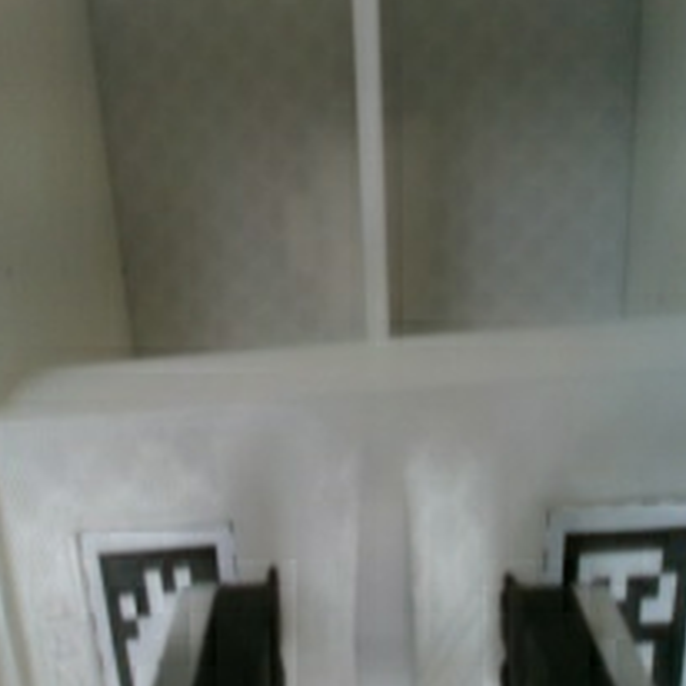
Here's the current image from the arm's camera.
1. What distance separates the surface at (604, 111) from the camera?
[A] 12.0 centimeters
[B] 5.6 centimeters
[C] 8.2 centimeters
[A]
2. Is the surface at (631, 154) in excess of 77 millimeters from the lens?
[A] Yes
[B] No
[A]
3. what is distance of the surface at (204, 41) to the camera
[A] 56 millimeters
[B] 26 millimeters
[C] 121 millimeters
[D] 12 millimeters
[C]
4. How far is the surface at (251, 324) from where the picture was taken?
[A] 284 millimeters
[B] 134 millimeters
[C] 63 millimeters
[B]
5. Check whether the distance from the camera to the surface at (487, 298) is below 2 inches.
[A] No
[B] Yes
[A]
